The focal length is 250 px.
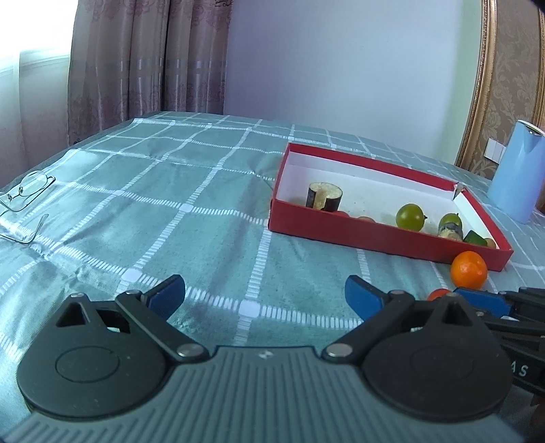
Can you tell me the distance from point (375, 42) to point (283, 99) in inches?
21.55

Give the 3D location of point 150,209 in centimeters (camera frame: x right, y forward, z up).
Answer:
(-11.9, 24.3, 0.7)

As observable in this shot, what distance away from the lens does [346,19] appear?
0.861m

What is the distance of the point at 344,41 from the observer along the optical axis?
92.2cm

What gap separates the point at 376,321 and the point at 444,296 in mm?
37

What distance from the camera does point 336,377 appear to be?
0.164 feet

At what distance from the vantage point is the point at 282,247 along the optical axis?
8.76 inches

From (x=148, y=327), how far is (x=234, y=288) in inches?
4.29

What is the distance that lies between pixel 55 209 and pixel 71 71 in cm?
59.0

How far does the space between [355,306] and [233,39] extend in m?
1.398

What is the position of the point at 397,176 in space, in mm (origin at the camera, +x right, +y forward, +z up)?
(214, 370, 65)

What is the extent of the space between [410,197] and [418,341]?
1.135 feet

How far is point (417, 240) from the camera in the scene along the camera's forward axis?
213mm

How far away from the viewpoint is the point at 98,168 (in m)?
0.308

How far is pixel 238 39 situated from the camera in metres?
1.085

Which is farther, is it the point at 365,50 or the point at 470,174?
the point at 365,50

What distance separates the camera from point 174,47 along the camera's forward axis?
2.663ft

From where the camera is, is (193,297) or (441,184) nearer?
(193,297)

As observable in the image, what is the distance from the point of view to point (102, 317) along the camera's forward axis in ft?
0.258

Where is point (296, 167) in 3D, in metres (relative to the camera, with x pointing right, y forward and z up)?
(0.046, 0.376, 0.073)

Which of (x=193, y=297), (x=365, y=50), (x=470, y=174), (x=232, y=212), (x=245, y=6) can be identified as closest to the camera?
(x=193, y=297)

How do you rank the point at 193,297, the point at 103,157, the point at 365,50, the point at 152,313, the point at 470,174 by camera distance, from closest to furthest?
1. the point at 152,313
2. the point at 193,297
3. the point at 103,157
4. the point at 470,174
5. the point at 365,50

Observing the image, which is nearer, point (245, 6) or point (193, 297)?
point (193, 297)
